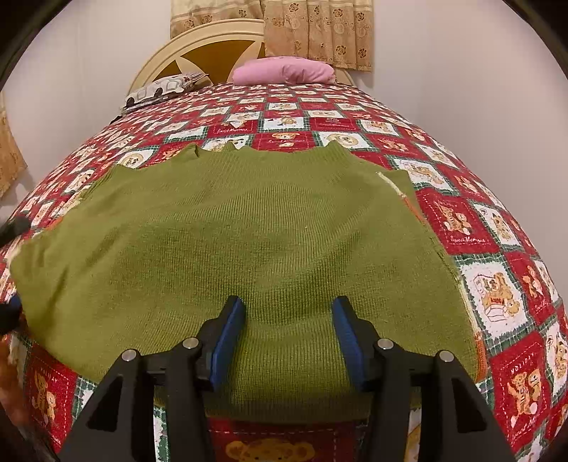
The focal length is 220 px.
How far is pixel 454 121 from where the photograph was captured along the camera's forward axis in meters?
1.004

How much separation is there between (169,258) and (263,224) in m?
0.066

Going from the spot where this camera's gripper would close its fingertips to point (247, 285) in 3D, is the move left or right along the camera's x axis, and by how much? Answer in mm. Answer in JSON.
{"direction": "left", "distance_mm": 22}

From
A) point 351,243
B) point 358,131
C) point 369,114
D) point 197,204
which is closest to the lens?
point 351,243

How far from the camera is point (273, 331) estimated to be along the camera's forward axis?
0.102m

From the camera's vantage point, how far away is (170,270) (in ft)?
0.385

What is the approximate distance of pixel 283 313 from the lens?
0.353ft

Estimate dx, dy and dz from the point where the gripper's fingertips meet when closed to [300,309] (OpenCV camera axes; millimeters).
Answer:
(6, -4, -21)

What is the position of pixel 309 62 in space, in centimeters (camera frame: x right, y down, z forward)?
(12.7, -98.0, 86.3)

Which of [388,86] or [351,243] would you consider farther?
[388,86]

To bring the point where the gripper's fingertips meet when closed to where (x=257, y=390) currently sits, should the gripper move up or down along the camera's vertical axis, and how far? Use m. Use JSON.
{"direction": "down", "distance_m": 0.027}

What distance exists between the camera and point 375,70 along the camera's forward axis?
118.7 centimetres

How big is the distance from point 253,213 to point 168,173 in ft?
0.505

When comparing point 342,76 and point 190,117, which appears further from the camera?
point 342,76

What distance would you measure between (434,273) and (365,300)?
0.158ft

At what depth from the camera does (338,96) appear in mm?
640

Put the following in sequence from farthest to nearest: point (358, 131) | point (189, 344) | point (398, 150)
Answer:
point (358, 131)
point (398, 150)
point (189, 344)

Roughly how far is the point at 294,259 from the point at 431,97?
6.376 ft

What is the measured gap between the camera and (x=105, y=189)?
212mm

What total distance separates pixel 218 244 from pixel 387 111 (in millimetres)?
723

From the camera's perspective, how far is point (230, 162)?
234 millimetres

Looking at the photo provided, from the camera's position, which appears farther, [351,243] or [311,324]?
[351,243]

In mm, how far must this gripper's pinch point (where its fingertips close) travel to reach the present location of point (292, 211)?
68

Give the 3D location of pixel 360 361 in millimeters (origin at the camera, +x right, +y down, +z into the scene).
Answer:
(26, 40, 64)

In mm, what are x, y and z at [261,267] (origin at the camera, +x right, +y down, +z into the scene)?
(-14, 13, 125)

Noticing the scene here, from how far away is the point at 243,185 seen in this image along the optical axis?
0.630ft

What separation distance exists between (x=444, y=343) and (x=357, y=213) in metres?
0.105
